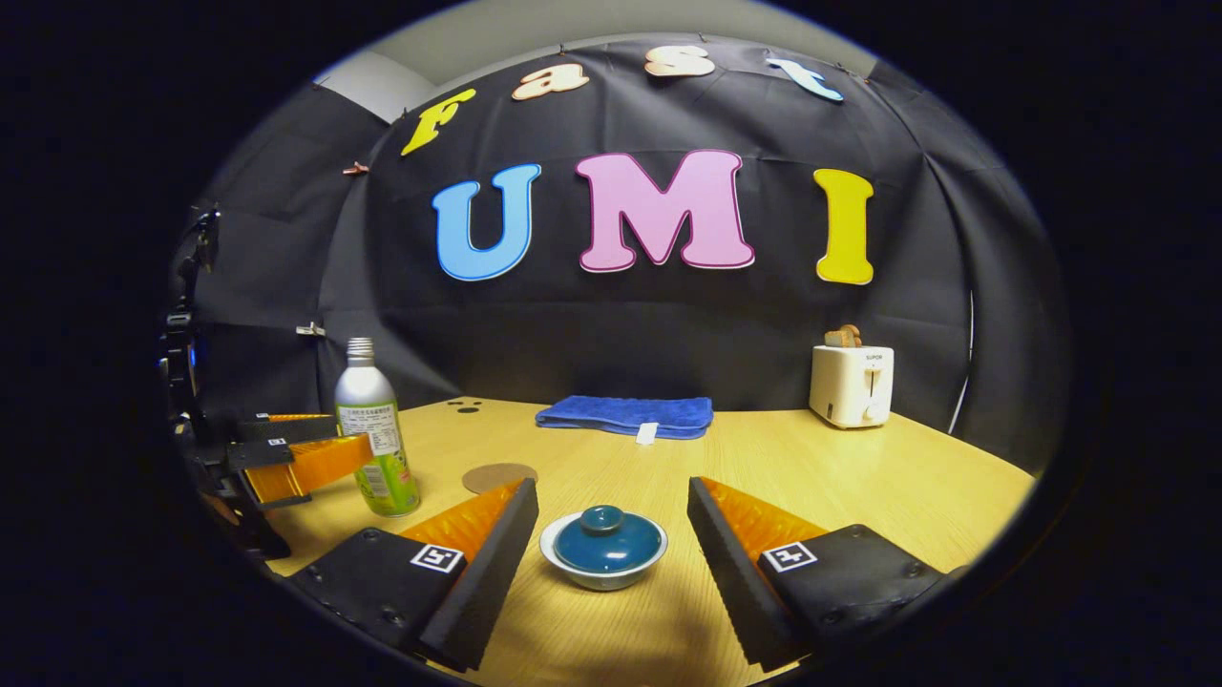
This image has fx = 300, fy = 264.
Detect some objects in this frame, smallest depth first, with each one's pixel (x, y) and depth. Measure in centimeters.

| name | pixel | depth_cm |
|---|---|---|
| blue lidded bowl | [604, 547] | 14.2 |
| green bottle | [366, 402] | 19.2 |
| brown round coaster | [481, 479] | 34.1 |
| white toaster | [851, 386] | 44.5 |
| yellow letter I | [845, 260] | 52.8 |
| pink letter M | [702, 188] | 56.7 |
| blue towel | [683, 418] | 58.7 |
| blue letter U | [458, 258] | 69.0 |

